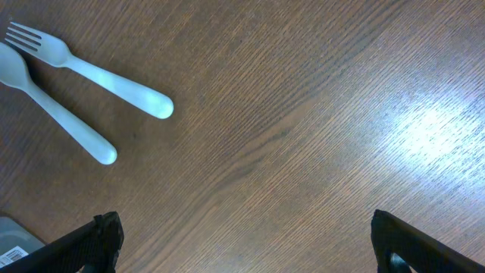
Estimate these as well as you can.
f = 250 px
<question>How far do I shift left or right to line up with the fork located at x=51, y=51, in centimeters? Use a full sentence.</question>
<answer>Lining my fingers up with the fork located at x=51, y=51 takes a sideways move of 17.5 centimeters to the left.</answer>
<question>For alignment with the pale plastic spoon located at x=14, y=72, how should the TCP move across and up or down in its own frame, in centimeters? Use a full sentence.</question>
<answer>In gripper coordinates, pointing the fingers straight at the pale plastic spoon located at x=14, y=72 calls for a shift of 21.3 centimeters to the left and 3.0 centimeters up.</answer>
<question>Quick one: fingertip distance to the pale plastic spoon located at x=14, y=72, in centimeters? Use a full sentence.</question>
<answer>The pale plastic spoon located at x=14, y=72 lies roughly 26.7 centimeters from the fingertips.</answer>
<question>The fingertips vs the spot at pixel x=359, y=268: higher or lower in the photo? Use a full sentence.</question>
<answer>The fingertips are higher in the photo.</answer>
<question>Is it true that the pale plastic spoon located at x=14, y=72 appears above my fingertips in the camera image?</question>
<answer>Yes.</answer>
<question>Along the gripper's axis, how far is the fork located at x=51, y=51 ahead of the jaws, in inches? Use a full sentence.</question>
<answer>Measured along the approach axis, the fingertips are short of the fork located at x=51, y=51 by 6.4 inches.</answer>
